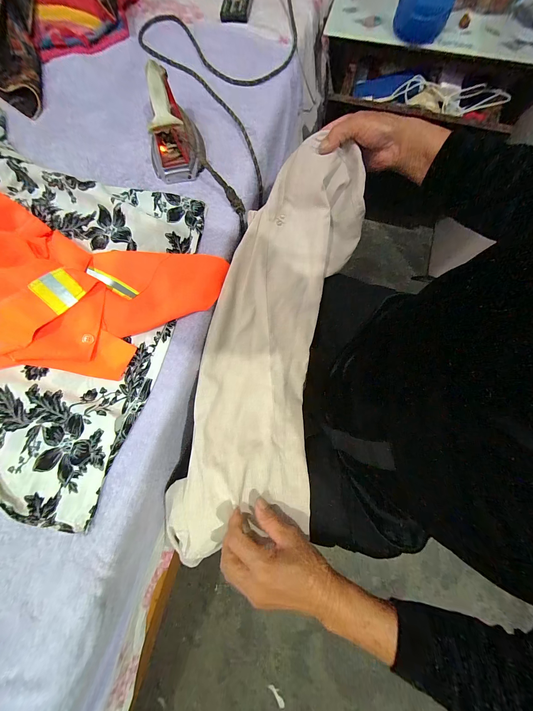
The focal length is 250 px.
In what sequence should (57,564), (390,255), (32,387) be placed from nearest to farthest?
1. (57,564)
2. (32,387)
3. (390,255)

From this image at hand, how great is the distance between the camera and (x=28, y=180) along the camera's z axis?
0.444 meters

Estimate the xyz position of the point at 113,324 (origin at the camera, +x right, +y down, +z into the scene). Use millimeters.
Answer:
(-230, -46, 377)

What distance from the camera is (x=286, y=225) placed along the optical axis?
16.47 inches

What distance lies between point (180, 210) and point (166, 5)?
515mm

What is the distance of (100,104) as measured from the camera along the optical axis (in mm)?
492

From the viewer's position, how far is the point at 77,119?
0.490 m

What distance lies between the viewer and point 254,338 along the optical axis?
432 millimetres

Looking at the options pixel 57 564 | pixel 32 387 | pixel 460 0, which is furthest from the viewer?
pixel 460 0

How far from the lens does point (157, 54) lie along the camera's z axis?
50.6 cm

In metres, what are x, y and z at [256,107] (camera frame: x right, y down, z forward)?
(-0.019, -0.481, 0.486)

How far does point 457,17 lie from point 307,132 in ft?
1.130

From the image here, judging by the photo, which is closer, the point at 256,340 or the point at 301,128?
the point at 256,340

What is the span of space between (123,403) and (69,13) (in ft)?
2.553

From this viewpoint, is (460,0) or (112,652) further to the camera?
(460,0)

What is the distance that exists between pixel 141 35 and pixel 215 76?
0.191 metres

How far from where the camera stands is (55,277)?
347 mm

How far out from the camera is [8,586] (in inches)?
12.04

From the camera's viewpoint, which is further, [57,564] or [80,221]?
[80,221]

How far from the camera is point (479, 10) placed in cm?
51.6

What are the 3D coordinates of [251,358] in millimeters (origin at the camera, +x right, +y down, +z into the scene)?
(-26, 5, 429)

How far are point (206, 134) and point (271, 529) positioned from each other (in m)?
0.655

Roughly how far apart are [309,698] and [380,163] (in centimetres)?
122.9
